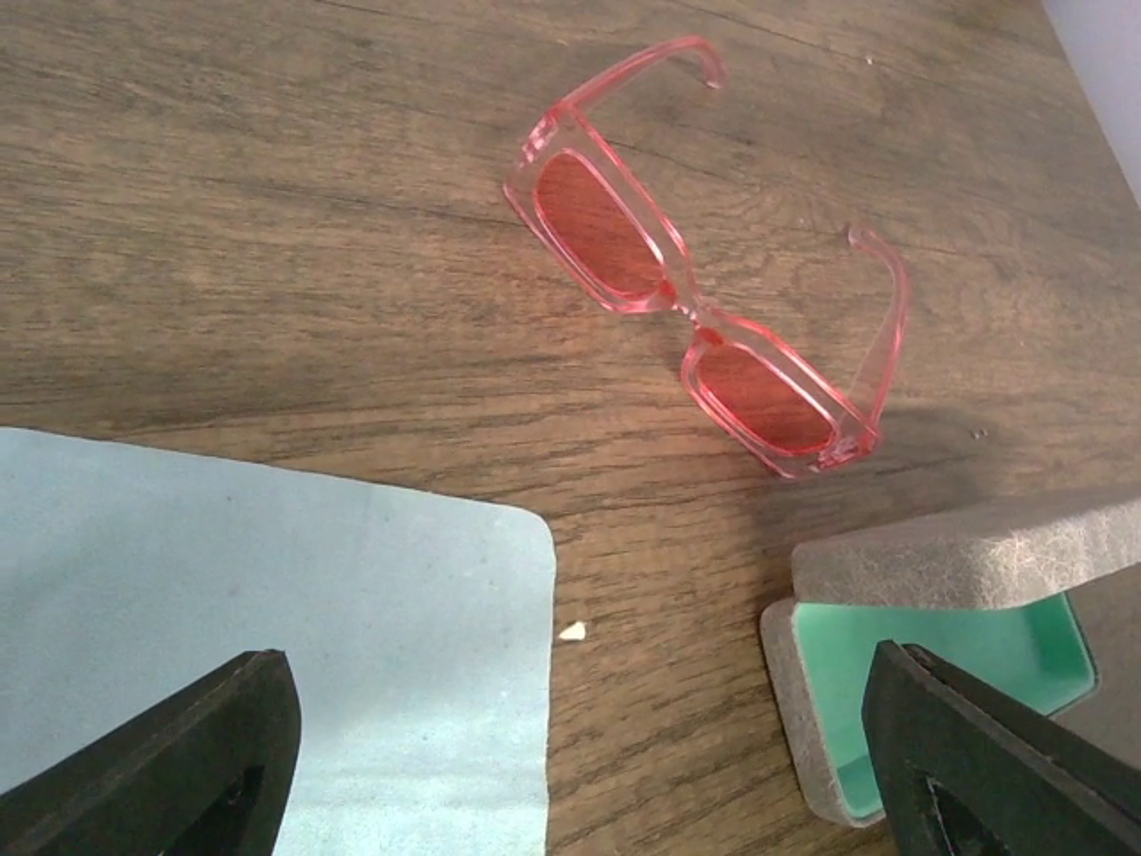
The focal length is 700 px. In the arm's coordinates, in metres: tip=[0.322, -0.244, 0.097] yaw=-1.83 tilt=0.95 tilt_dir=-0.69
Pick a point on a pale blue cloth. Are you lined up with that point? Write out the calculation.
Pale blue cloth: at (152, 566)
Spot straight below the gripper: (400, 706)
Offset right in the image ≈ -0.057 m
Offset up in the image ≈ 0.028 m
Image right, in the arm's axes = (cos(yaw), sin(yaw)) = (cos(-1.83), sin(-1.83)) = (-0.256, -0.967)
Image up, in the arm's axes = (-sin(yaw), cos(yaw)) = (0.967, -0.256)
Move = offset right * image right + offset up * image up = -0.057 * (-0.256, -0.967) + 0.028 * (0.967, -0.256) = (0.042, 0.048) m
New position = tip + move = (0.322, -0.244) + (0.042, 0.048) = (0.364, -0.196) m
Distance to move = sqrt(0.042^2 + 0.048^2) = 0.064 m
Lined up (within 0.02 m)? 0.064 >= 0.02, so no
